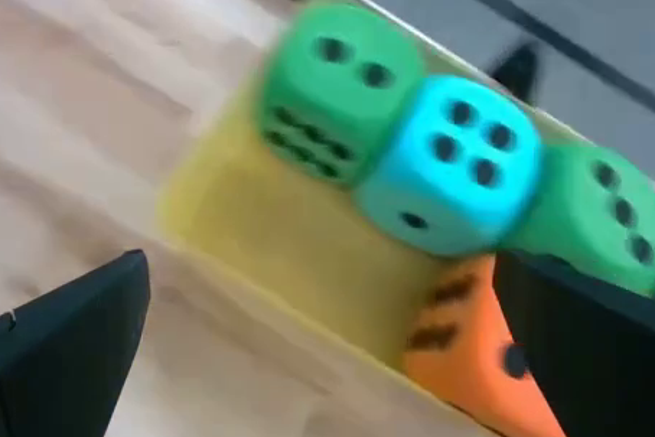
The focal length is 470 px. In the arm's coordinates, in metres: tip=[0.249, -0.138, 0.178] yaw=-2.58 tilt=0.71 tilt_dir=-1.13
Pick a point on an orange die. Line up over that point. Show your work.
Orange die: at (463, 358)
Spot straight below the gripper: (275, 332)
Error right in the picture ≈ 0.086 m
Error up in the picture ≈ -0.016 m
Picture right, in the arm's axes = (cos(yaw), sin(yaw)) = (cos(-2.58), sin(-2.58)) = (-0.846, -0.533)
Picture up, in the arm's axes = (-sin(yaw), cos(yaw)) = (0.533, -0.846)
Move = error right * picture right + error up * picture up = 0.086 * (-0.846, -0.533) + (-0.016) * (0.533, -0.846) = (-0.081, -0.032) m
Goal = tip + move = (0.249, -0.138) + (-0.081, -0.032) = (0.168, -0.170) m
Distance to move = sqrt((-0.081)^2 + (-0.032)^2) = 0.087 m
Lined up to begin with (within 0.02 m)? 0.087 >= 0.02, so no
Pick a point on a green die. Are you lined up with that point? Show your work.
Green die: at (596, 222)
Spot straight below the gripper: (275, 332)
Error right in the picture ≈ 0.161 m
Error up in the picture ≈ 0.050 m
Picture right, in the arm's axes = (cos(yaw), sin(yaw)) = (cos(-2.58), sin(-2.58)) = (-0.846, -0.533)
Picture up, in the arm's axes = (-sin(yaw), cos(yaw)) = (0.533, -0.846)
Move = error right * picture right + error up * picture up = 0.161 * (-0.846, -0.533) + 0.050 * (0.533, -0.846) = (-0.110, -0.128) m
Goal = tip + move = (0.249, -0.138) + (-0.110, -0.128) = (0.139, -0.266) m
Distance to move = sqrt((-0.110)^2 + (-0.128)^2) = 0.169 m
Lined up (within 0.02 m)? 0.169 >= 0.02, so no
